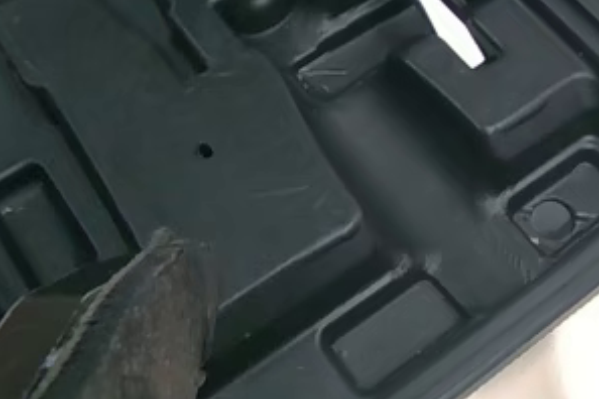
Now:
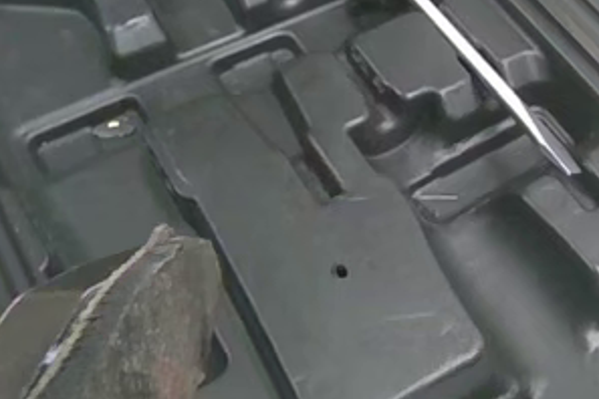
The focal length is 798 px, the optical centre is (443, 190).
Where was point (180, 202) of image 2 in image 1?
[33, 93]
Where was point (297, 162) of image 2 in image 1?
[164, 44]
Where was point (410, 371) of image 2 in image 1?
[286, 250]
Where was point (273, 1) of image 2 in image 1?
out of view
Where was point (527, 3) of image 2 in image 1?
out of view
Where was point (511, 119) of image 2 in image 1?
out of view
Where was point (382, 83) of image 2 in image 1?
out of view
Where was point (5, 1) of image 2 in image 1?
out of view
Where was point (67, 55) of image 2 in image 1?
out of view
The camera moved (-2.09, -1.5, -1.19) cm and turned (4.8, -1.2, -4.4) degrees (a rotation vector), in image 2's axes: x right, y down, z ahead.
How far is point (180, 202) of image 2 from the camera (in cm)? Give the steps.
Match in image 1: (33, 93)
Lens distortion: small
Without the rotation = (33, 93) rotated by (-4.8, 1.2, 4.4) degrees = (63, 131)
Shift in x = 63 - 180 = -117 px
Pixels from centre = 63 - 443 = -380 px
Depth = (focal length × move right - pixels from centre × move ahead) / shift = (798 × (-2.09) - (-380) × (-1.19)) / (-117) = (-1667.82 - 452.2) / (-117) = -2120.02 / (-117) = 18.1 cm
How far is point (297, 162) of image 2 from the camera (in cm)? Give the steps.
Match in image 1: (164, 44)
Lens distortion: small
Without the rotation = (164, 44) rotated by (-4.8, 1.2, 4.4) degrees = (195, 93)
Shift in x = 195 - 297 = -102 px
Pixels from centre = 195 - 443 = -248 px
Depth = (focal length × move right - pixels from centre × move ahead) / shift = (798 × (-2.09) - (-248) × (-1.19)) / (-102) = (-1667.82 - 295.12) / (-102) = -1962.94 / (-102) = 19.2 cm
